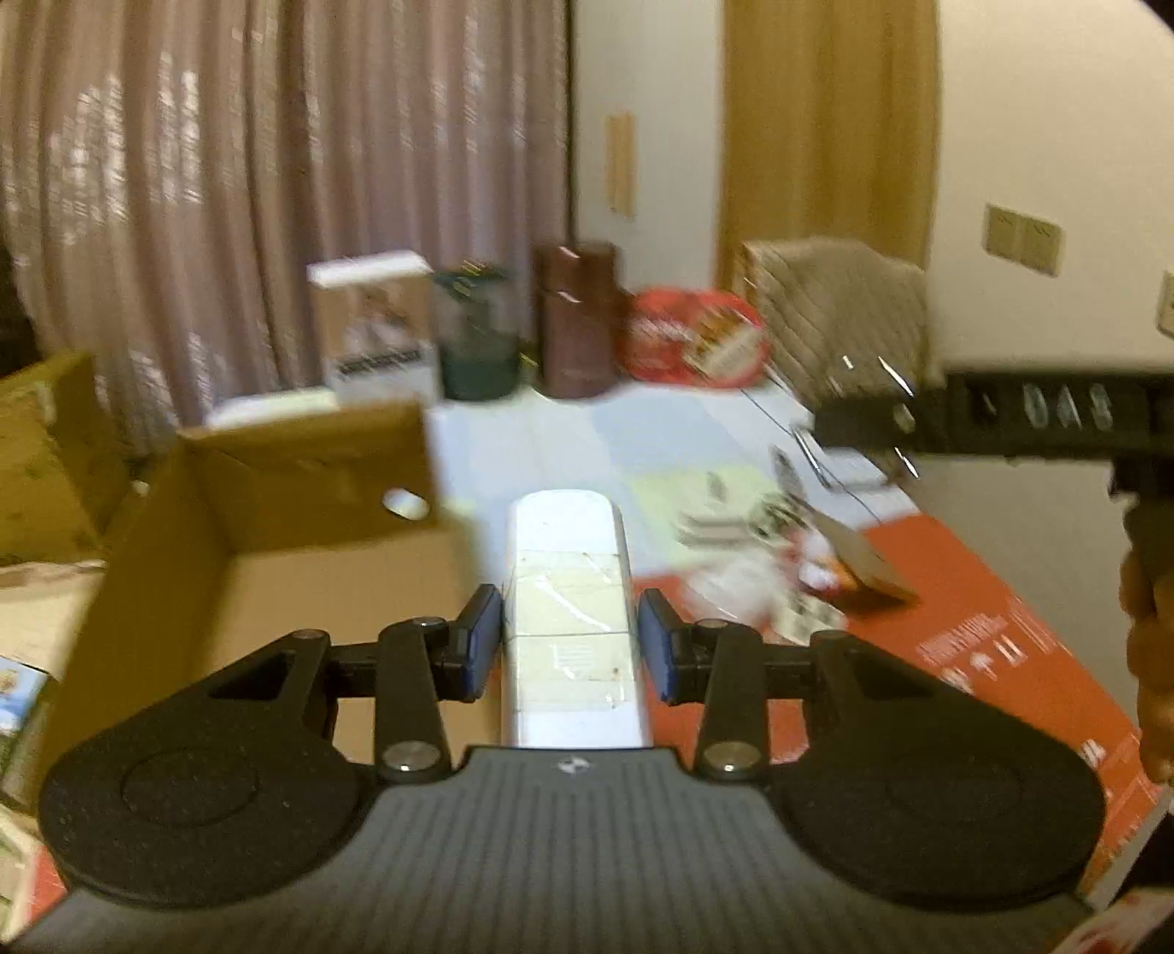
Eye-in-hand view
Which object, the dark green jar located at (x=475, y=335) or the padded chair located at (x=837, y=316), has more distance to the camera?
The padded chair
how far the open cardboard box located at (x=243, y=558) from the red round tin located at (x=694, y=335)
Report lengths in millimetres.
~603 mm
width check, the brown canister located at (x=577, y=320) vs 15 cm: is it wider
Nope
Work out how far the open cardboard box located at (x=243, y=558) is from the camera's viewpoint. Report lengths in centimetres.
~42.5 cm
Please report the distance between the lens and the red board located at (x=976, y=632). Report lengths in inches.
~13.6 in
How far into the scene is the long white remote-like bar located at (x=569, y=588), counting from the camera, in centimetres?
~14.5 cm
